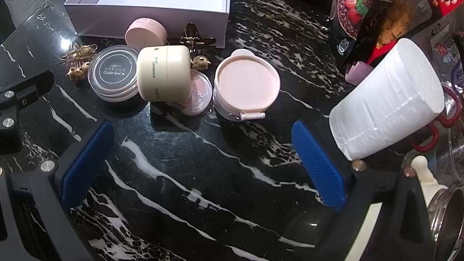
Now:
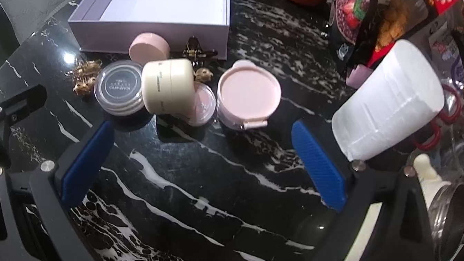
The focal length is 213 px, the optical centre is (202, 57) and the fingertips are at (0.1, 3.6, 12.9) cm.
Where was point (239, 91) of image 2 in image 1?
[236, 81]
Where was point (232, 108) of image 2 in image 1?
[229, 98]
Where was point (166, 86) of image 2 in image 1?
[161, 73]
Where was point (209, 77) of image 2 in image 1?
[206, 65]
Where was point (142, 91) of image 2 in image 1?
[137, 77]
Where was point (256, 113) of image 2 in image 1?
[253, 104]
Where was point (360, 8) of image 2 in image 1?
[362, 3]
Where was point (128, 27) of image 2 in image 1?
[125, 11]
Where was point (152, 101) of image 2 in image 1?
[146, 88]
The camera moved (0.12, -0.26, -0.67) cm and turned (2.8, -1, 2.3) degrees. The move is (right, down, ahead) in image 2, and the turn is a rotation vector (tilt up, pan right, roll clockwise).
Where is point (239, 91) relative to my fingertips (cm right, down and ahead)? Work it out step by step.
In image 1: (236, 81)
Lens distortion: small
Corrected for the turn = (236, 81) rotated by (-2.8, 1, -2.3) degrees = (241, 90)
Parallax in x = 241 - 239 = 2 px, too small to triangulate
Estimated depth ~ 18.8 cm
Right of the camera = (x - centre x) * depth / focal length = (239 - 202) * 18.8 / 213 = 3.3 cm
Down from the camera = (y - centre y) * depth / focal length = (91 - 57) * 18.8 / 213 = 3.0 cm
From the fingertips = (right, down, depth) - fingertips = (3.3, 3.0, 18.8) - (0.1, 3.6, 12.9) = (3.2, -0.6, 5.9) cm
Would the fingertips close on that exact spot? no
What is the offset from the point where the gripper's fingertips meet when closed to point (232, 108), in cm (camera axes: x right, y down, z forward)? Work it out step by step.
In image 1: (229, 98)
Lens distortion: small
Corrected for the turn = (229, 98) rotated by (-2.8, 1, -2.3) degrees = (235, 108)
Parallax in x = 235 - 232 = 3 px, too small to triangulate
Estimated depth ~ 17.6 cm
Right of the camera = (x - centre x) * depth / focal length = (232 - 202) * 17.6 / 213 = 2.5 cm
Down from the camera = (y - centre y) * depth / focal length = (108 - 57) * 17.6 / 213 = 4.2 cm
From the fingertips = (right, down, depth) - fingertips = (2.5, 4.2, 17.6) - (0.1, 3.6, 12.9) = (2.4, 0.6, 4.7) cm
Would the fingertips close on that exact spot? no
